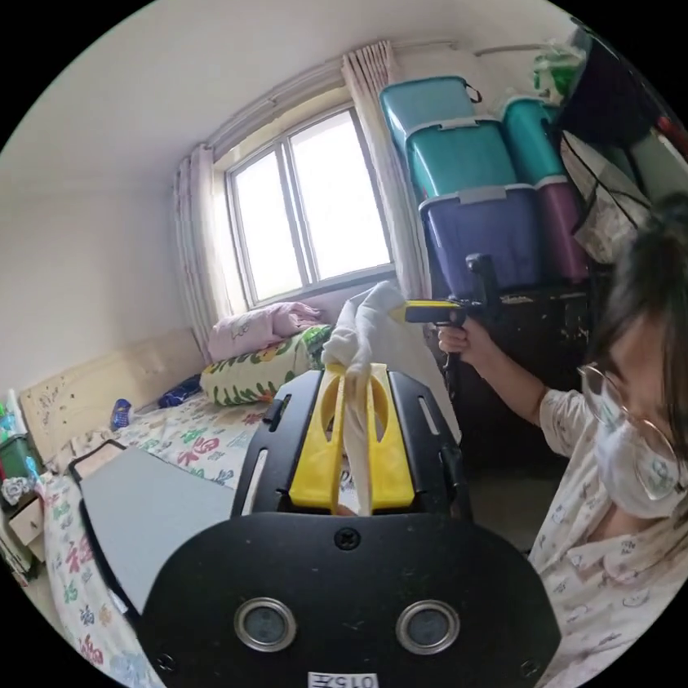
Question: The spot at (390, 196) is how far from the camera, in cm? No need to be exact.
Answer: Roughly 126 centimetres

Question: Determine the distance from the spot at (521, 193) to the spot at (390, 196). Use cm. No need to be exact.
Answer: Roughly 83 centimetres

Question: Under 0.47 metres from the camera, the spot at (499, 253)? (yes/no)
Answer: No

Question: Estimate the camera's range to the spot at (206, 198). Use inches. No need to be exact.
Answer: Roughly 76 inches

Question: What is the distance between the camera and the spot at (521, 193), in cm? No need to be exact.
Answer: Roughly 60 centimetres

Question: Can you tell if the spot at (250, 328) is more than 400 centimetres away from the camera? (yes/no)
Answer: No

